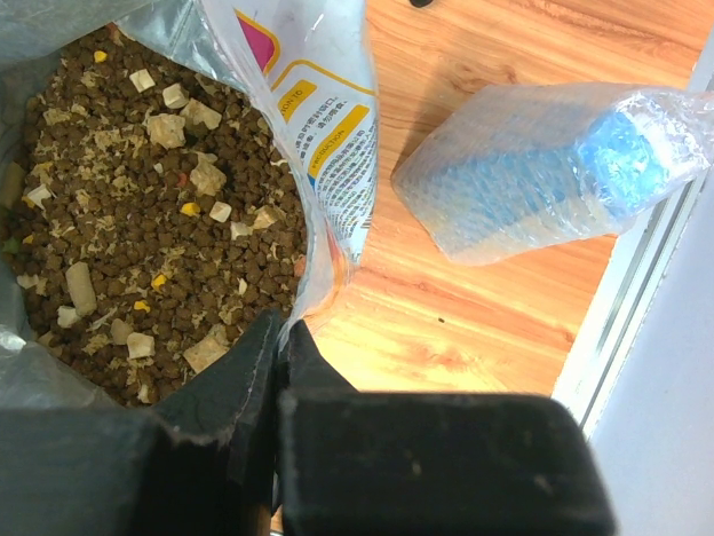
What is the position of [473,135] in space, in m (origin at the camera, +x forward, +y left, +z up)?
(0.314, -0.071, 0.082)

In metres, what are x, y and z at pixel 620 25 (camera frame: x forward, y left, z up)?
(0.415, -0.210, 0.194)

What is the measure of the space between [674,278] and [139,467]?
1.823 feet

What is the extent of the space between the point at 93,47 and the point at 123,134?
0.045m

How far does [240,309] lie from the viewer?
0.244 metres

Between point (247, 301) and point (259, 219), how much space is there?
0.043 metres

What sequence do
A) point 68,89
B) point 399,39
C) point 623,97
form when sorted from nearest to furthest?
1. point 623,97
2. point 68,89
3. point 399,39

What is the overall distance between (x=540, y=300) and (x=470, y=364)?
0.270ft

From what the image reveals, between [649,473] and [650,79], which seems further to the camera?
[649,473]

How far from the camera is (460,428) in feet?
0.111

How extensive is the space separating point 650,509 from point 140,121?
0.508 metres

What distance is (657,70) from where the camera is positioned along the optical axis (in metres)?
0.426

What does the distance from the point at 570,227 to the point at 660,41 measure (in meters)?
0.272

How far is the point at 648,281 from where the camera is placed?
1.637 feet

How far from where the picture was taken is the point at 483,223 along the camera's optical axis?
1.048 ft

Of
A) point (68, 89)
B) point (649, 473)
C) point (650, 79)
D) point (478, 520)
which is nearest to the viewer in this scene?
point (478, 520)

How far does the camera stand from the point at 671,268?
1.642 ft

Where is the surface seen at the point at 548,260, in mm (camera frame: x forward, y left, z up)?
(443, -163, 6)

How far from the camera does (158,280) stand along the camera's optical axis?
24.0cm

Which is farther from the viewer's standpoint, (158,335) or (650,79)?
(650,79)

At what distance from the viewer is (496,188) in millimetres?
283

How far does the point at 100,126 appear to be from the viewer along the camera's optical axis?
24.0 centimetres

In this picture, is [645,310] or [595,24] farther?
[645,310]
